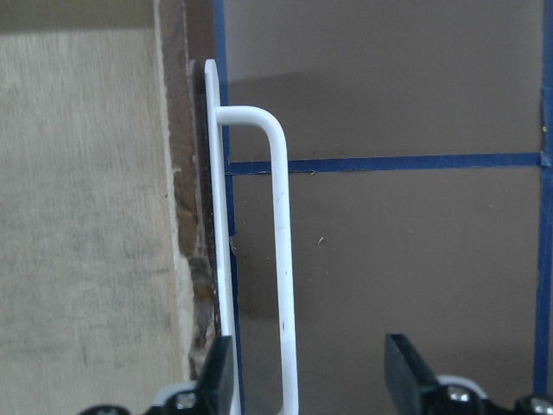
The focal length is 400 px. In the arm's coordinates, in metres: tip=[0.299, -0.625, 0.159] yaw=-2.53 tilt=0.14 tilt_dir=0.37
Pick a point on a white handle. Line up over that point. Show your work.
White handle: pixel (219, 116)
Going straight down, the gripper lands at: (321, 269)
Gap right in the picture ≈ -0.039 m
Gap up in the picture ≈ 0.098 m
Picture right, in the arm's axes = (cos(yaw), sin(yaw)) = (cos(-2.53), sin(-2.53)) = (-0.819, -0.574)
Picture up, in the arm's axes = (-sin(yaw), cos(yaw)) = (0.574, -0.819)
Move = gap right × picture right + gap up × picture up = -0.039 × (-0.819, -0.574) + 0.098 × (0.574, -0.819) = (0.088, -0.058) m
Goal = tip + move = (0.299, -0.625) + (0.088, -0.058) = (0.387, -0.683) m
Distance to move = √(0.088² + (-0.058)²) = 0.105 m
Already lined up (within 0.02 m)? 0.105 ≥ 0.02, so no
